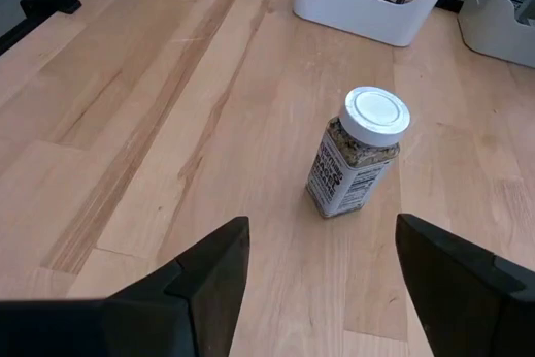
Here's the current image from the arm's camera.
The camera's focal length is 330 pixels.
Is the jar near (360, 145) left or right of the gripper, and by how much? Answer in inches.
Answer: right by 1.4 inches
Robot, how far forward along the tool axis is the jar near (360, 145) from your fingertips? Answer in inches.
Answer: 4.6 inches
